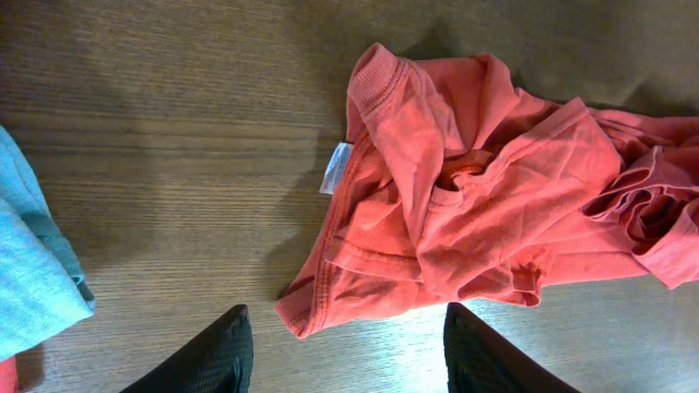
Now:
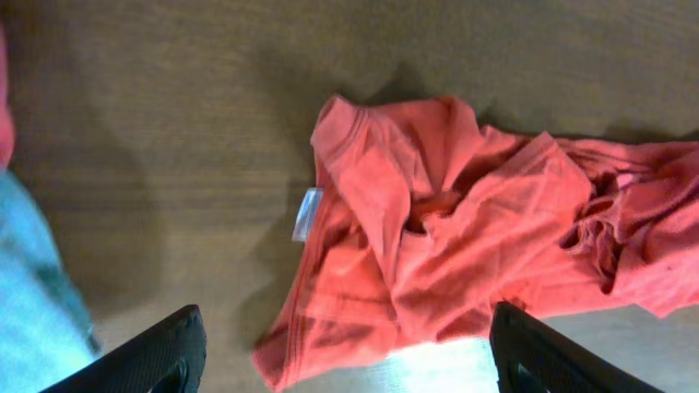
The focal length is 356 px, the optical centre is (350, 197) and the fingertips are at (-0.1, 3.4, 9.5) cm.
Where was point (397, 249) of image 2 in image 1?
[426, 205]
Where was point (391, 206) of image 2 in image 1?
[424, 161]
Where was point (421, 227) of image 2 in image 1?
[451, 184]
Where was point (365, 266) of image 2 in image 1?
[392, 222]
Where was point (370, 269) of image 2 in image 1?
[397, 224]
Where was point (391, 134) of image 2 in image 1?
[428, 88]
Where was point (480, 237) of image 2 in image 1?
[506, 198]
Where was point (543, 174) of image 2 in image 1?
[572, 139]
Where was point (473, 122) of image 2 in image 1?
[508, 82]
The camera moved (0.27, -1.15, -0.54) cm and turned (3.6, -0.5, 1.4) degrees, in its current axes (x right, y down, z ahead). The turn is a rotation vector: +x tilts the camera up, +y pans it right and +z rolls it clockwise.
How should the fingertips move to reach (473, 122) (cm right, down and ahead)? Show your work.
Same point in image 1: (508, 82)
Lens distortion: too large to triangulate
Depth ≈ 22.2 cm
Right of the camera = (x - centre x) * depth / focal length = (473 - 350) * 22.2 / 356 = 7.7 cm
Down from the camera = (y - centre y) * depth / focal length = (122 - 197) * 22.2 / 356 = -4.7 cm
From the fingertips = (right, down, depth) - fingertips = (7.7, -4.7, 22.2) - (-0.1, 3.4, 9.5) = (7.8, -8.1, 12.7) cm
If I closed now, would that point be between the fingertips? no
